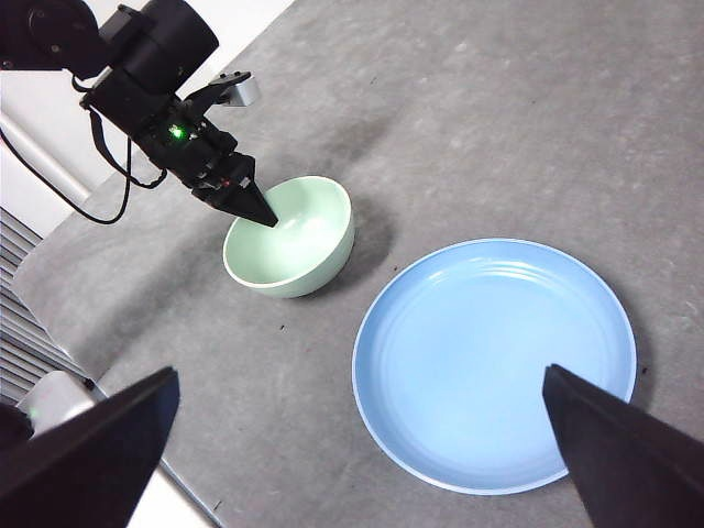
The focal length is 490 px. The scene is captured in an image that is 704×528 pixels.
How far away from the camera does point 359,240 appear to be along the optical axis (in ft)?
1.641

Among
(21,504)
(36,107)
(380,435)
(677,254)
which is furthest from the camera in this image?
(36,107)

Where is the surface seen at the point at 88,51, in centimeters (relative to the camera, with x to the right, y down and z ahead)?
(-20.0, -15.6, 36.7)

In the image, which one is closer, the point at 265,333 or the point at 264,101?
the point at 265,333

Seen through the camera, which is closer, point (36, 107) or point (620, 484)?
point (620, 484)

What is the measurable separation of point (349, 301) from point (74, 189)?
1.237m

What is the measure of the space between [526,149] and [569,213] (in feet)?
0.313

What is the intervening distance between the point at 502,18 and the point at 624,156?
30.0 centimetres

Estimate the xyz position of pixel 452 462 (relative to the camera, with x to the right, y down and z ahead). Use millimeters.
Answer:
(62, 135, 337)

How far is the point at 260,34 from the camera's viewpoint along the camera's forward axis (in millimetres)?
888

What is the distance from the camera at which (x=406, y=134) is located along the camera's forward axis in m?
0.573

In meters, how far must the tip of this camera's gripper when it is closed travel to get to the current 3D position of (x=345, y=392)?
0.293

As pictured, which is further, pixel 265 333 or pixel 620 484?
pixel 265 333

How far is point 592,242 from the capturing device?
0.404 metres

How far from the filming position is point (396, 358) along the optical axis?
0.398 metres

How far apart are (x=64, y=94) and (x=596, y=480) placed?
1487mm

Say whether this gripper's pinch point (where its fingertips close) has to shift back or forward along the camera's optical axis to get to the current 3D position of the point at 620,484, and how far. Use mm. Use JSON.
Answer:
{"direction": "back", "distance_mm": 32}

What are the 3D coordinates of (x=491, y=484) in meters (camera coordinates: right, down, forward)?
(0.082, 0.139, 0.313)

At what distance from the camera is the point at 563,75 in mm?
532

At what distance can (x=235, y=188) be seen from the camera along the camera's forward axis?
0.470 m

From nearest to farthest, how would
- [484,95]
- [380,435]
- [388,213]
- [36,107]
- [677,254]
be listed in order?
1. [380,435]
2. [677,254]
3. [388,213]
4. [484,95]
5. [36,107]

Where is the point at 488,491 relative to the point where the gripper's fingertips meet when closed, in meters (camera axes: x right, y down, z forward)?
(0.077, 0.110, 0.181)

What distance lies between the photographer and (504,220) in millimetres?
449

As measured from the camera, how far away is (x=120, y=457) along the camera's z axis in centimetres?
9.8

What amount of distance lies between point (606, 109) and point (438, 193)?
178 mm

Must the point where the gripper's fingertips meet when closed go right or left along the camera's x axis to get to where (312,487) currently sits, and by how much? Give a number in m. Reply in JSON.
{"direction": "left", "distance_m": 0.036}

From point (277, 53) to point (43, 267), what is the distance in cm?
48.3
